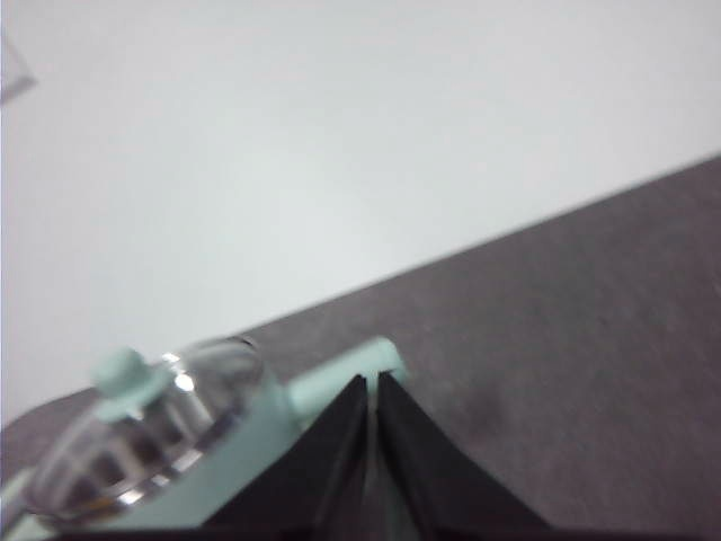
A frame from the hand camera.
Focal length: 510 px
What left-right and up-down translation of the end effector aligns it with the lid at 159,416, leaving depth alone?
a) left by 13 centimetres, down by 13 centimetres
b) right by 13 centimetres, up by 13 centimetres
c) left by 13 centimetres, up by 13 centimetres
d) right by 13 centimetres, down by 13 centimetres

a

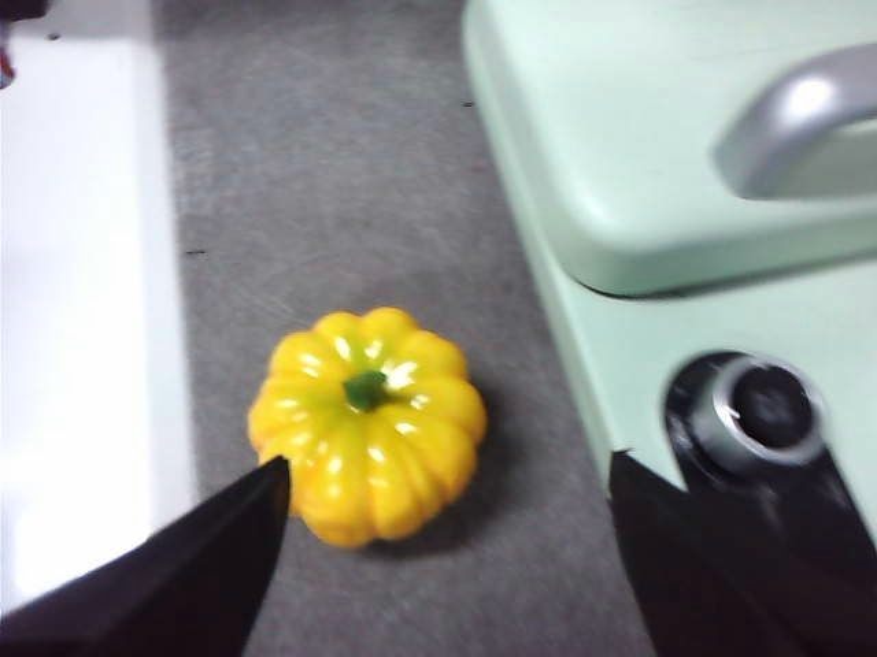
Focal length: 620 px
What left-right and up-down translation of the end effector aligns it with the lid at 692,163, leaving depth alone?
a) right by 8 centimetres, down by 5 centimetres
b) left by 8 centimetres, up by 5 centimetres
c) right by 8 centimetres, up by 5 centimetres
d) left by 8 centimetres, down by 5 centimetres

c

